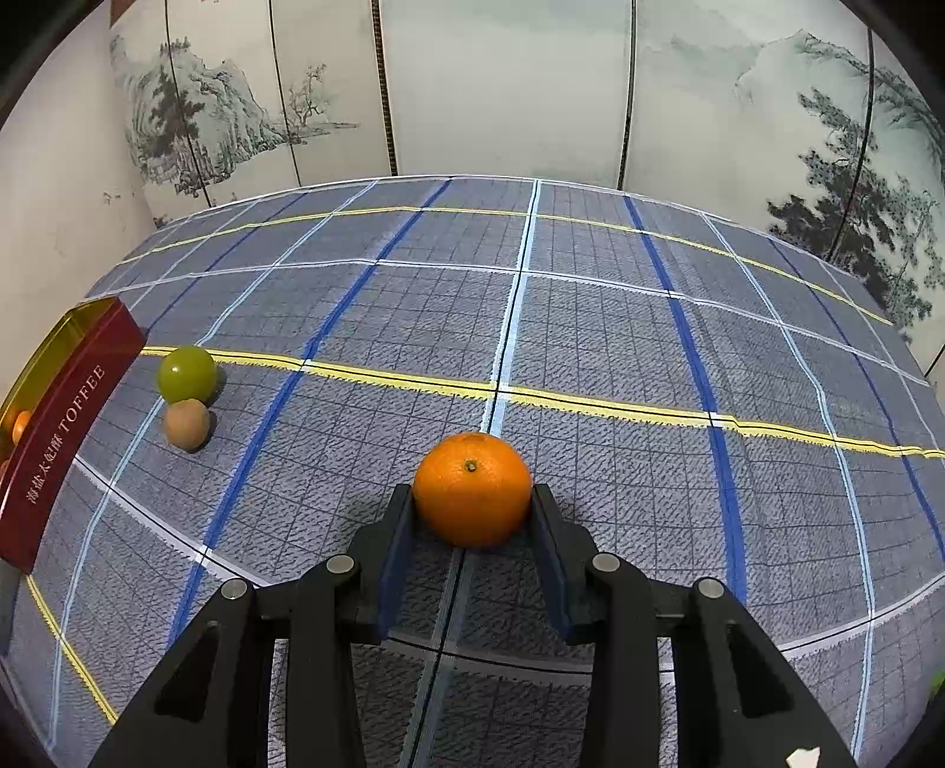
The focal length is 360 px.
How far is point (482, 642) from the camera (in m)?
0.10
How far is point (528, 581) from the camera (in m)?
0.11
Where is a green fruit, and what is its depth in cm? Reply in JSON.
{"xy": [188, 371], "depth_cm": 14.6}
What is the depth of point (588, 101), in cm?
48.6
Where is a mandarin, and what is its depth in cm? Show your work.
Position in the image: (471, 484)
Endpoints: (432, 449), (514, 530)
Size in pixels = sqrt((514 - 432)^2 + (530 - 449)^2) = 115 px
Physical size: about 3.7 cm
Distance from the camera = focal length * physical size / size in pixels = 360 * 3.7 / 115 = 11.6 cm
